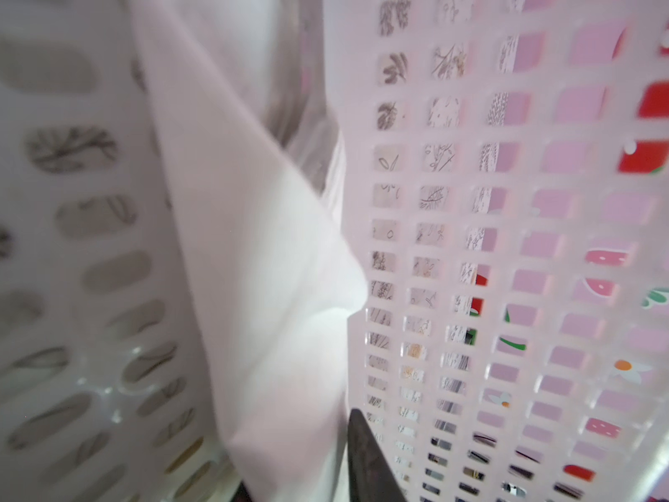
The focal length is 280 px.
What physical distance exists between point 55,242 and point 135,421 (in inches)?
1.59

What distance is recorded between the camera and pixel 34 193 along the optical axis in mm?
40

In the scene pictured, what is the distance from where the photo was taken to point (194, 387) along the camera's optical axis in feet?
0.231

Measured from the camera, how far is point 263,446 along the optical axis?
0.211 feet

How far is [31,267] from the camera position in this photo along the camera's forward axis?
0.042 meters

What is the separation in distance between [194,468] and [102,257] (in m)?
0.063

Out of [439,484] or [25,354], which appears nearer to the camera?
[25,354]

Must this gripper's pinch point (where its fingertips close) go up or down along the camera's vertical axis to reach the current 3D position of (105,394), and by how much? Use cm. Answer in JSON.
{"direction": "up", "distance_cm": 2.8}

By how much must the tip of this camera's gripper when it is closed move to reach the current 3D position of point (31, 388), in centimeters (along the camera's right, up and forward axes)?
(-4.6, 3.3, -4.8)

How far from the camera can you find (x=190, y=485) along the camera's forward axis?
0.075 m

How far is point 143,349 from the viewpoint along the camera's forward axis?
58 millimetres

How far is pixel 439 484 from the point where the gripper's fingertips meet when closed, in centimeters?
7.6

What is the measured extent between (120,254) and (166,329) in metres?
0.019

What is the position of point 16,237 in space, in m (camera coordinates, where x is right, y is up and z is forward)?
(-0.048, 0.002, 0.040)

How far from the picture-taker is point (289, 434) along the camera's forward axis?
0.070 m

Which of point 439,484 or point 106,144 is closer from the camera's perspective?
point 106,144

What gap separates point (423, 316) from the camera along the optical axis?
92mm

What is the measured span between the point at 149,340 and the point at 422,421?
0.362 feet

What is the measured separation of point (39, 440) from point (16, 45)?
0.194 feet

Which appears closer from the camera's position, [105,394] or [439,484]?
[105,394]

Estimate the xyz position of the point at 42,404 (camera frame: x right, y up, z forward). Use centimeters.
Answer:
(-5.2, -2.5, 4.6)

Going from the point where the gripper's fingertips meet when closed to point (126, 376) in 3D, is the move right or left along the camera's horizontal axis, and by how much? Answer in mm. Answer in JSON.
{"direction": "left", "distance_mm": 38}

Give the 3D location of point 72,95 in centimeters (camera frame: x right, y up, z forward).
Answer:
(-4.0, 2.2, 4.2)

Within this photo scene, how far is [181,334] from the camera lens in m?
0.065

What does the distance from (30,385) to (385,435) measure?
0.137m
